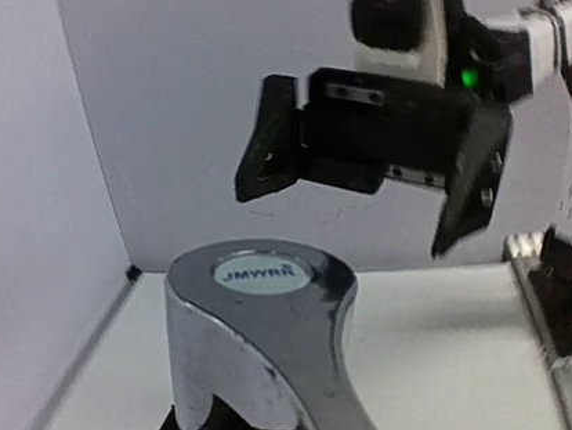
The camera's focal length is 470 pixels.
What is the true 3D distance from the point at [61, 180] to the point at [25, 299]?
214 millimeters

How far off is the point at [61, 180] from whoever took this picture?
733 millimeters

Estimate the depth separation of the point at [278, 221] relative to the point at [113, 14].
153 millimeters

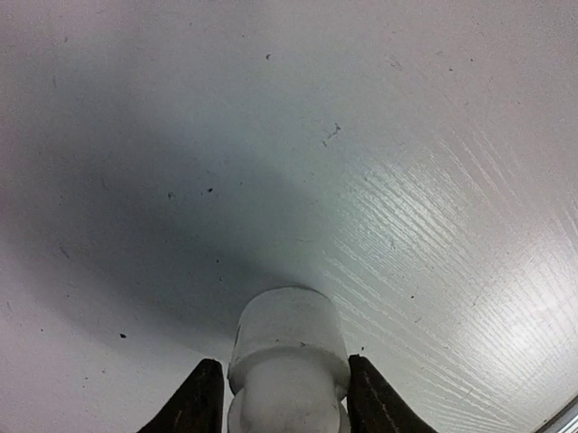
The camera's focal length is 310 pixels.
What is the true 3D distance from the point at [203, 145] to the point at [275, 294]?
53 millimeters

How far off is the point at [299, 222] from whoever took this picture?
97 millimeters

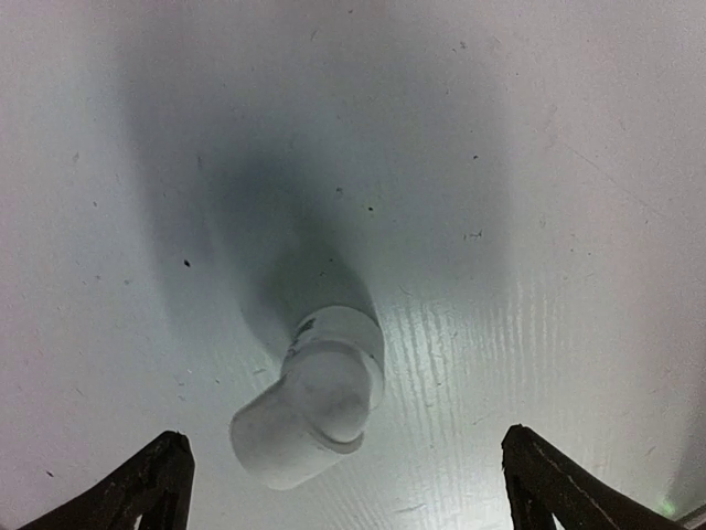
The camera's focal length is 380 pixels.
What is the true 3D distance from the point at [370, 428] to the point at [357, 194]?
105 millimeters

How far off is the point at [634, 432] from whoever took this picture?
160 millimeters

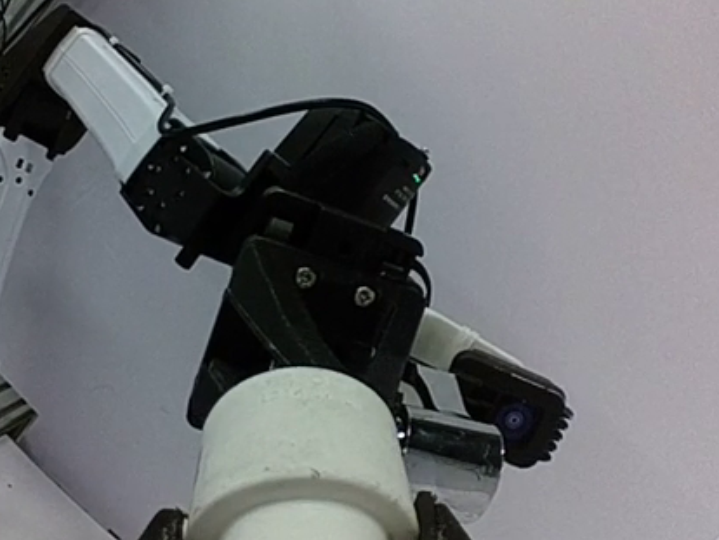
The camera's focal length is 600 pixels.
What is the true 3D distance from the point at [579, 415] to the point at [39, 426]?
630 millimeters

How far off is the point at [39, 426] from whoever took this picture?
641 millimeters

